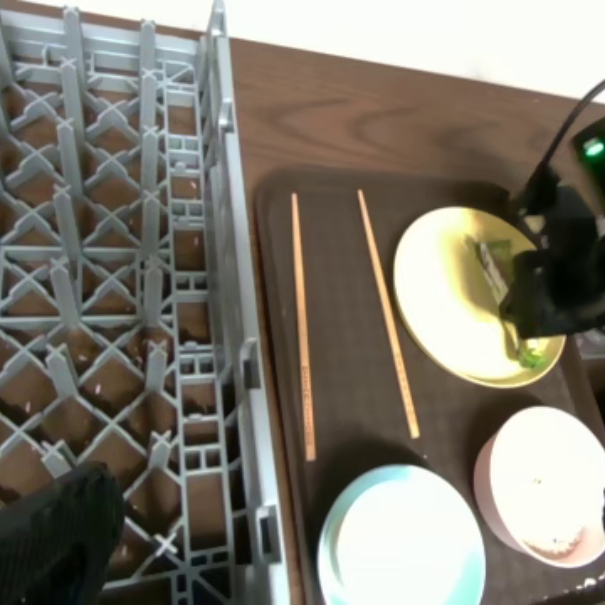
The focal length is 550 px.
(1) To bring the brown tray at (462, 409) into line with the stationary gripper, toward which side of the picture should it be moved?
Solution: left
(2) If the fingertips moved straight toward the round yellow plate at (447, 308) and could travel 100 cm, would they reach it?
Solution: yep
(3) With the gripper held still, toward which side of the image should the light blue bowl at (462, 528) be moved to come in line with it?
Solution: left
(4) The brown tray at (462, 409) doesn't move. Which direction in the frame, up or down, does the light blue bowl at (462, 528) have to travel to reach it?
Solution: up
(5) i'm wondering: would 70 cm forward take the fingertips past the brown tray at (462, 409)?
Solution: yep
